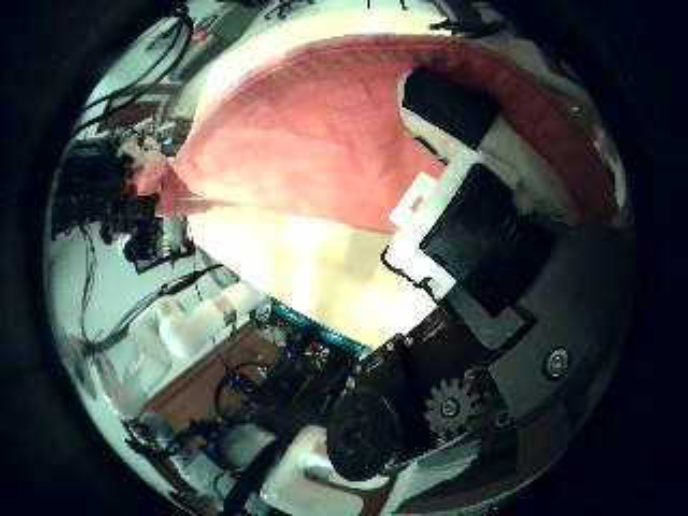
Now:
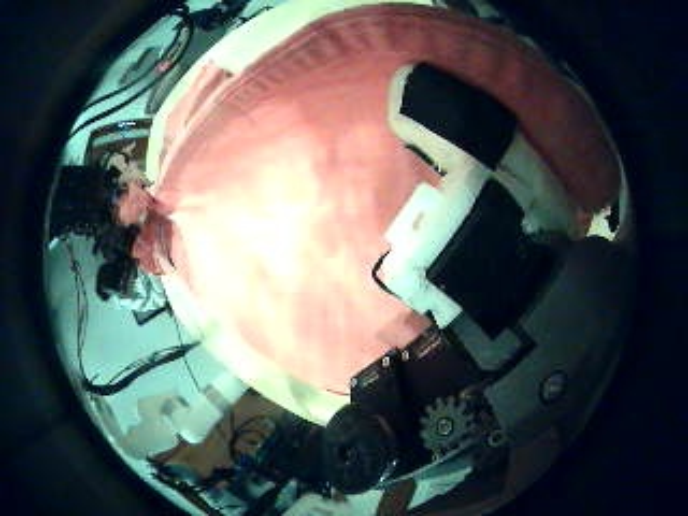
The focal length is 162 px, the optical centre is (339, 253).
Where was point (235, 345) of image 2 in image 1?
[279, 212]
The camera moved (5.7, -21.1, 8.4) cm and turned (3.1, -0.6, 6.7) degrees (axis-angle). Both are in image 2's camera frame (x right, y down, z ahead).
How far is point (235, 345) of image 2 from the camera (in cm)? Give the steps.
Match in image 1: (279, 212)
Lens distortion: too large to triangulate
Estimated depth ≈ 22.8 cm
